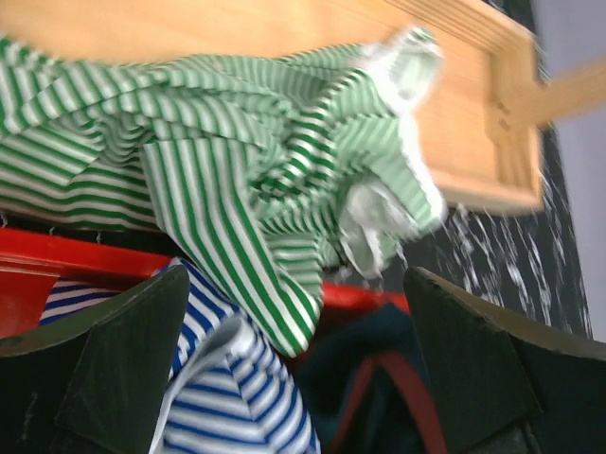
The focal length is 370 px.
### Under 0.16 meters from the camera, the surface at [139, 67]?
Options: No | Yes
No

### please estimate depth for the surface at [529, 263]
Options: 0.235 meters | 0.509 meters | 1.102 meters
0.509 meters

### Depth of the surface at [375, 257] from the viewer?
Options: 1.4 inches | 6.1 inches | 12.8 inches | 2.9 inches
12.8 inches

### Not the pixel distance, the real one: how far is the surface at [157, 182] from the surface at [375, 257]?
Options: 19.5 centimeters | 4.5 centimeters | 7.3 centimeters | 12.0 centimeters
19.5 centimeters

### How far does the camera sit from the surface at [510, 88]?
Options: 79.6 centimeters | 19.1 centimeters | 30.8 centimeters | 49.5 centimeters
49.5 centimeters

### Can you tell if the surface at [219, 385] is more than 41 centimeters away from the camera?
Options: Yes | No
No

